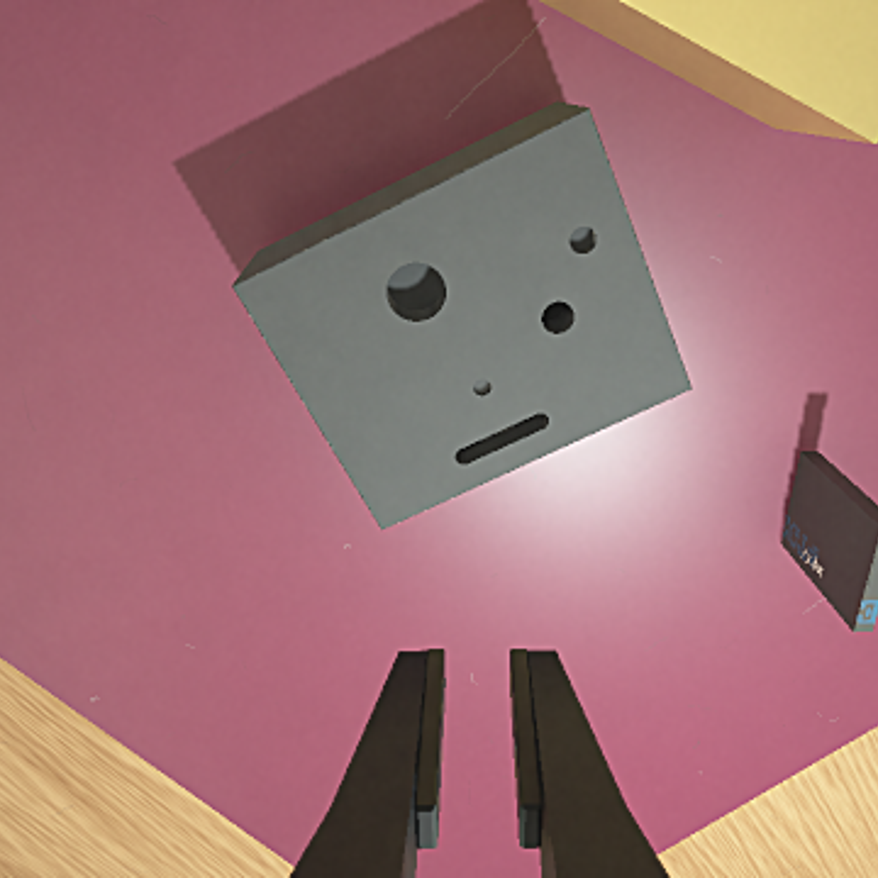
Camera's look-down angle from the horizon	65 degrees
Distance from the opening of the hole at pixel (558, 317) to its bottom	1.8 centimeters
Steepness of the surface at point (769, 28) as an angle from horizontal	0 degrees
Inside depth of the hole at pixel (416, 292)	1.4 centimeters
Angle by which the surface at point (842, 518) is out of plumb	0 degrees
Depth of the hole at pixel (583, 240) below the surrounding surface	0.6 centimeters
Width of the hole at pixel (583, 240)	0.9 centimeters
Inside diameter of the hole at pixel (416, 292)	2.0 centimeters
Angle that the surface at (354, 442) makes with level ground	0 degrees
